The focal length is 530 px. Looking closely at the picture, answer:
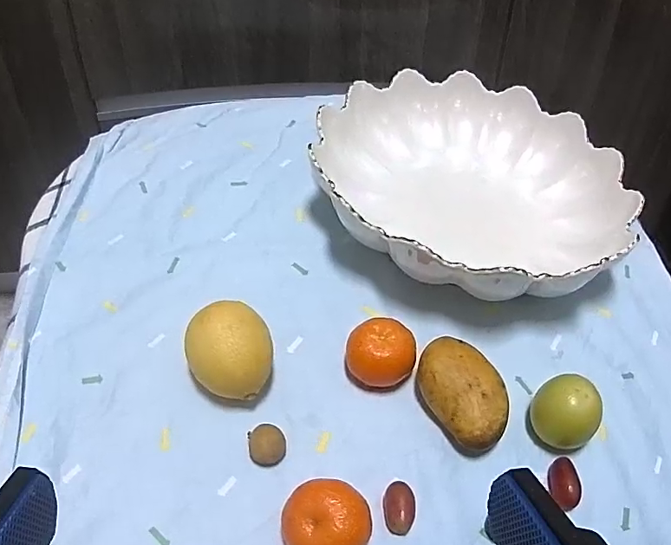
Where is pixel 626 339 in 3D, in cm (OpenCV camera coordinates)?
(23.1, 4.7, 37.3)

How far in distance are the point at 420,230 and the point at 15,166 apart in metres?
0.666

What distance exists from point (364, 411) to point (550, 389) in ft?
0.389

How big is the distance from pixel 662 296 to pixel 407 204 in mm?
242

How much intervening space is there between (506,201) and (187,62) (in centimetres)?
45.7

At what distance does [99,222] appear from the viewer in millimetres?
427

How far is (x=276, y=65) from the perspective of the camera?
68.8cm

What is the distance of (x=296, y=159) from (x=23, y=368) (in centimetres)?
31.0

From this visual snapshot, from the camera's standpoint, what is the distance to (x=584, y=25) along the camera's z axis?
0.662 metres

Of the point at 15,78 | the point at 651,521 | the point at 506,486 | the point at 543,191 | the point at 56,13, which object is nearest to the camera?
the point at 506,486

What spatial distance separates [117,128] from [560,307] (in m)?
0.470

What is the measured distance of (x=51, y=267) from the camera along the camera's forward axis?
383 millimetres

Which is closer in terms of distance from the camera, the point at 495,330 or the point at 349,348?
the point at 349,348

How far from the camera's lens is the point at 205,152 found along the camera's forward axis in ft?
1.662

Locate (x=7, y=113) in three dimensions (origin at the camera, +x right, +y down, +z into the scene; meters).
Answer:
(-0.480, -0.252, 0.664)

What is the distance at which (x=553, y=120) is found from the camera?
1.597 feet

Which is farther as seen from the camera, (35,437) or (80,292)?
(80,292)

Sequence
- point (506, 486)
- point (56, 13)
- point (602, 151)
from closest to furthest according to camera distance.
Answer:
point (506, 486), point (602, 151), point (56, 13)

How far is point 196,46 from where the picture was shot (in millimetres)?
650

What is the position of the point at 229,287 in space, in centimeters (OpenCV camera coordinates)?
(-7.8, 1.1, 38.8)

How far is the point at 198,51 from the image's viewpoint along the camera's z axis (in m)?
0.656

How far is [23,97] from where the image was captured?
2.138 ft
